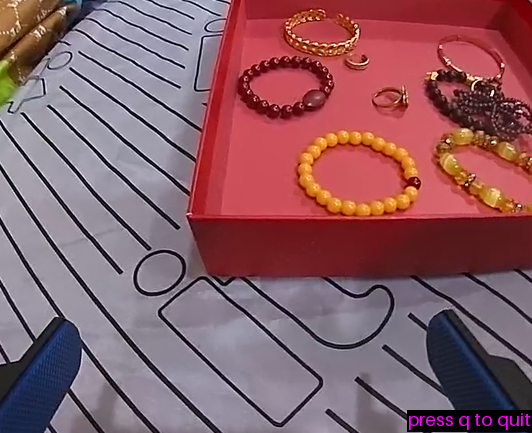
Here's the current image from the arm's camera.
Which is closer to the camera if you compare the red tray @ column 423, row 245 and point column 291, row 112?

the red tray @ column 423, row 245

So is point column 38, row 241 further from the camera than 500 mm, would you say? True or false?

false

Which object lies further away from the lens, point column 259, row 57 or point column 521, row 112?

point column 259, row 57

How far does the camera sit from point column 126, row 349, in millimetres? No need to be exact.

178 mm

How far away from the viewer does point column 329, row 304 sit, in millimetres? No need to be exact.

187 mm

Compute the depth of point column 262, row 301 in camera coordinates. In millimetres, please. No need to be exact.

190 mm

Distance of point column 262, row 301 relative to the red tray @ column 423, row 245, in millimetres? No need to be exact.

75 mm

